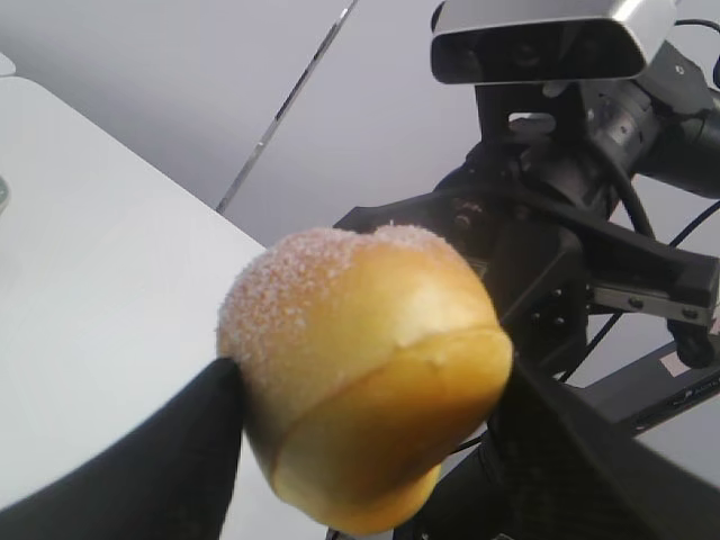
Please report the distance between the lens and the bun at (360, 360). It's 8.9cm away.
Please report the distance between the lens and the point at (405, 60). It's 80.8cm away.
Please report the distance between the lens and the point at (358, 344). It's 9.0cm away.
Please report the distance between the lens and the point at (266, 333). It's 10.2cm away.
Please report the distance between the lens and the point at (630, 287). It's 16.5cm away.
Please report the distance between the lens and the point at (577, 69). It's 15.4cm away.
